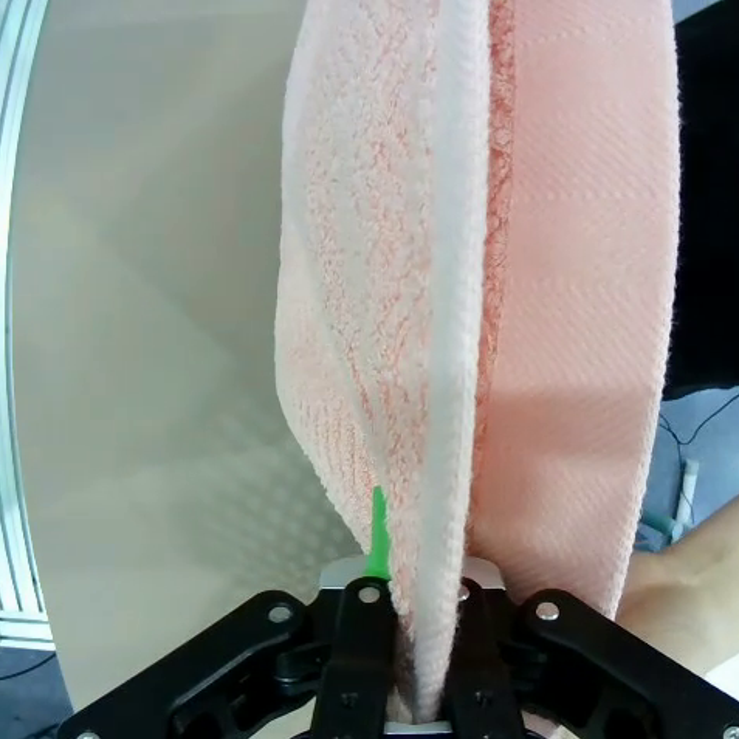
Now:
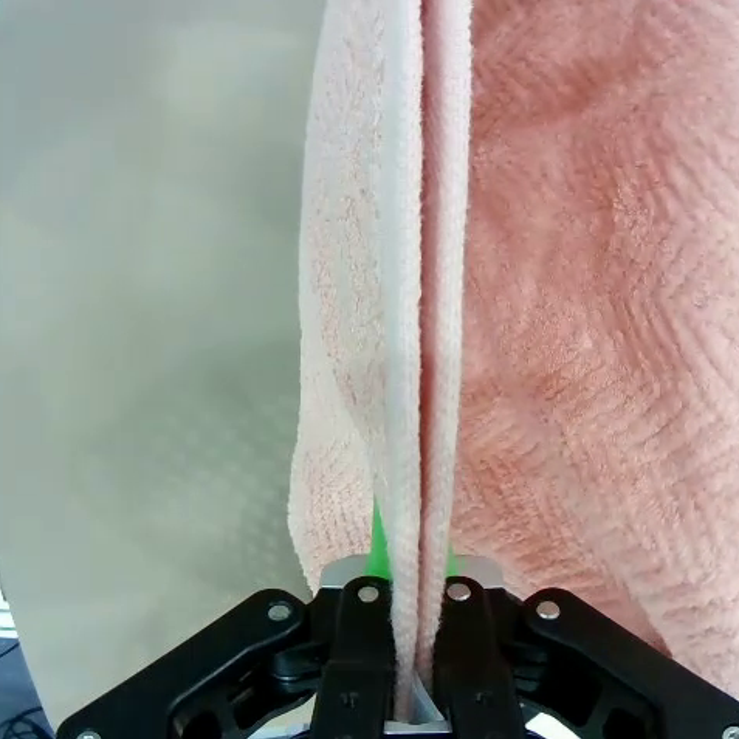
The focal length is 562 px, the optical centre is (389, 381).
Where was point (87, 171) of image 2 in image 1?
[147, 162]
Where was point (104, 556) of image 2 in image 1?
[153, 566]
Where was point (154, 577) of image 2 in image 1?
[205, 588]
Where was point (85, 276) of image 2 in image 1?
[143, 270]
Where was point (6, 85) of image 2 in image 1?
[62, 74]
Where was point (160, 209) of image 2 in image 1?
[223, 203]
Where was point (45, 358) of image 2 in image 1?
[98, 355]
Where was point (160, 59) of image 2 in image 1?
[223, 52]
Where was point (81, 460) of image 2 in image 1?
[132, 464]
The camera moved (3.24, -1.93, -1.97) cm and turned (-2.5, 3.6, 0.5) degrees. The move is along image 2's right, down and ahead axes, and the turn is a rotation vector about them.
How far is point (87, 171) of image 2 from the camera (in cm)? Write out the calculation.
Same point in image 1: (147, 162)
Lens distortion: too large to triangulate
Depth by eye ≈ 43.4 cm
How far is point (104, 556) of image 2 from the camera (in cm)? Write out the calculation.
Same point in image 1: (153, 566)
Lens distortion: too large to triangulate
Depth by eye ≈ 49.9 cm
